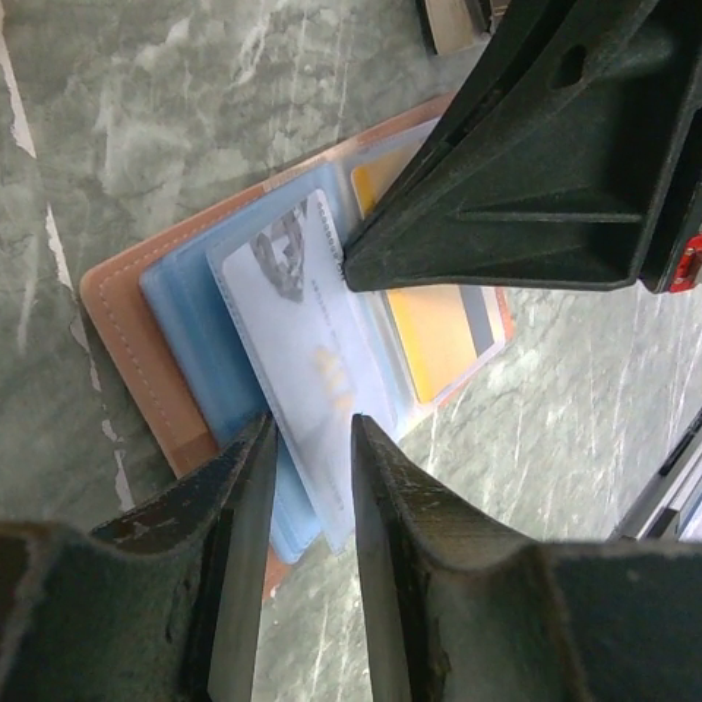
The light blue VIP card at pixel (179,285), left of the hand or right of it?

left

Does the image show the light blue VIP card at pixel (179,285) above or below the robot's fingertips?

above

